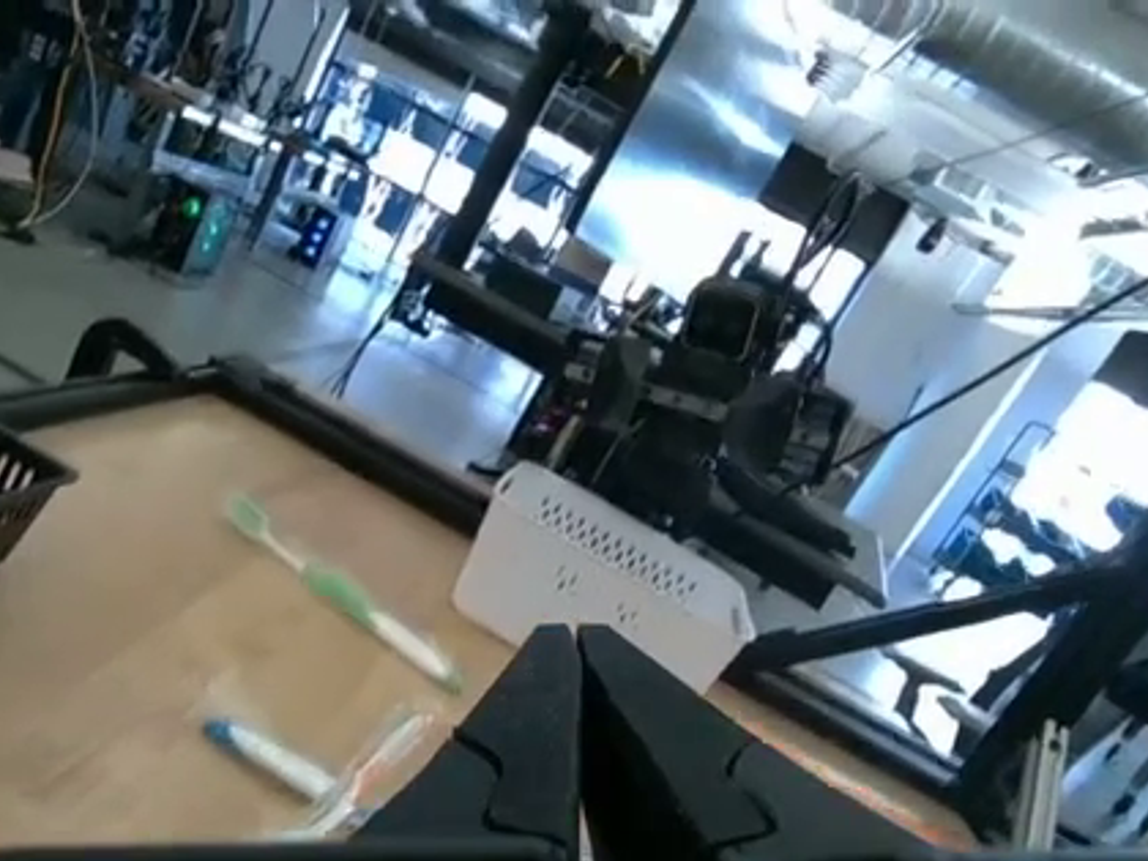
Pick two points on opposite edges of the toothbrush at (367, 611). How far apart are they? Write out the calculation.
Actual size ≈ 11.7 cm
Endpoints: (306, 566), (460, 680)
Size in the image = √((460 - 306)² + (680 - 566)²) = 192 px
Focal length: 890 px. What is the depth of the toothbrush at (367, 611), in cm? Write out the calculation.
Distance = focal length × actual size / size in the image = 890 × 11.7 / 192 = 54.2 cm
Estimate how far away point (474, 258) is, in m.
1.306
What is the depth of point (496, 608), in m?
0.585
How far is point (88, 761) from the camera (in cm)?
32.2
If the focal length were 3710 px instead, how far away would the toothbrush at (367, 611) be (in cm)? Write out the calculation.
Distance = focal length × actual size / size in the image = 3710 × 11.7 / 192 = 226.1 cm
